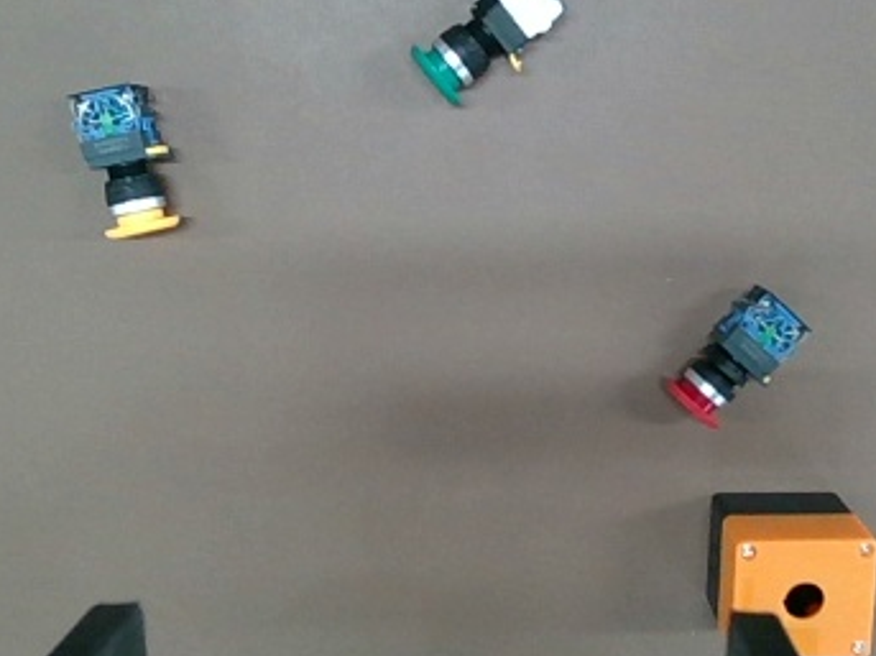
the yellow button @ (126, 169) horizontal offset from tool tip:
0.19 m to the left
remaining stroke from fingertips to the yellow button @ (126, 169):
0.37 m
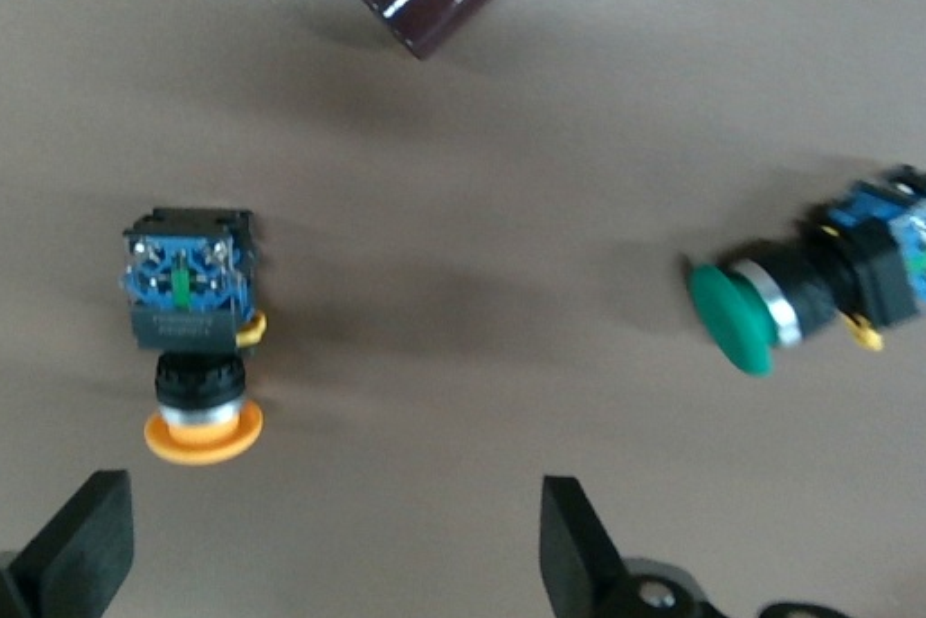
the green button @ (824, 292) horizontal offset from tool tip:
0.14 m to the right
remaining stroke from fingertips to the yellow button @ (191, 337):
0.05 m
